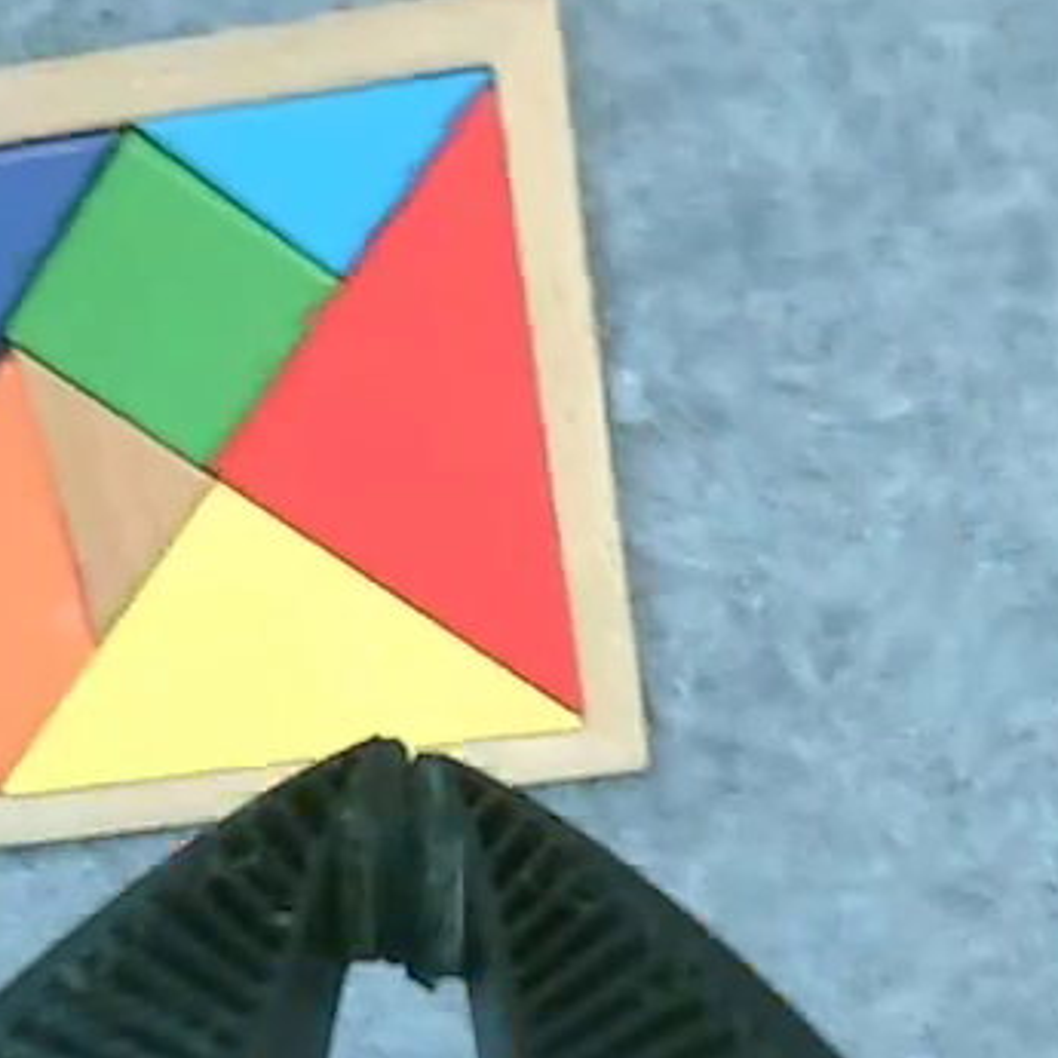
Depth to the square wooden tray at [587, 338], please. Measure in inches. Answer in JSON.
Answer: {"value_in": 7.7}
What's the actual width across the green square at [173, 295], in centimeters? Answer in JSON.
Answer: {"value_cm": 3.4}
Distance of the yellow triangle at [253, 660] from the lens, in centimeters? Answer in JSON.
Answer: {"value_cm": 21.4}
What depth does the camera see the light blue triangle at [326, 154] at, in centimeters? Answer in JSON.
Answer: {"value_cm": 18.6}
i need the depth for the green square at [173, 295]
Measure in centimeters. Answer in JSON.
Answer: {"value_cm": 19.3}
